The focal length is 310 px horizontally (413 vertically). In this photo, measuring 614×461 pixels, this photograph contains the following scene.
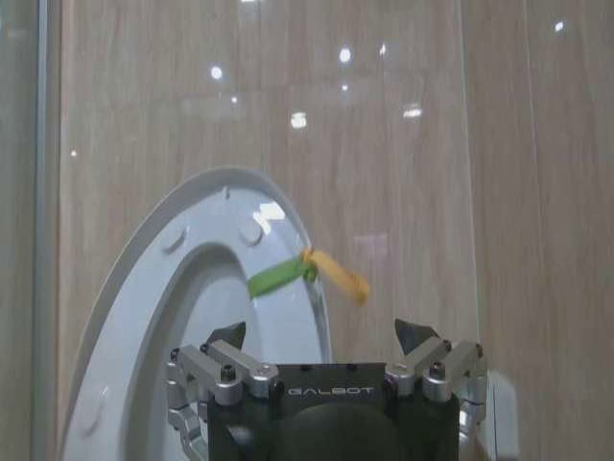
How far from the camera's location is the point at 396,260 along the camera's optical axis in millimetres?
719

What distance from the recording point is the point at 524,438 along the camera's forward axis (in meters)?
0.509

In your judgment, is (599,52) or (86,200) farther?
(86,200)

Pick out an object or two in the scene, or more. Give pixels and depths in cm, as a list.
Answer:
- lid [193, 288]: 49.1 cm

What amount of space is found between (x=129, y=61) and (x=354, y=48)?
1.990 feet

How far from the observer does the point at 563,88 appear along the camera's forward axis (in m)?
0.398

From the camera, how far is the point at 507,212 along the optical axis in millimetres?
549

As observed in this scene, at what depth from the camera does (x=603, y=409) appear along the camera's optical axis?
0.346 meters

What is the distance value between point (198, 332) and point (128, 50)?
2.248ft

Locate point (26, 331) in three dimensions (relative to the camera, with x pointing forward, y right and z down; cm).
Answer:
(78.8, -72.5, 19.1)

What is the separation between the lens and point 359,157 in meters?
0.739

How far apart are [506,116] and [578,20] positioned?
0.178 meters

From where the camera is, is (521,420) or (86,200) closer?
(521,420)

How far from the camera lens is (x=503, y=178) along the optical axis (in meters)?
0.561

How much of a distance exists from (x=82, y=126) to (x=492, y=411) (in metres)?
1.104

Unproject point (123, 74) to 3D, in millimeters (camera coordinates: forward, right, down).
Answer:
(841, -505, -327)

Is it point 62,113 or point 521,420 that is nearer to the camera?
point 521,420

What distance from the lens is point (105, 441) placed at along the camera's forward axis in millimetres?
406
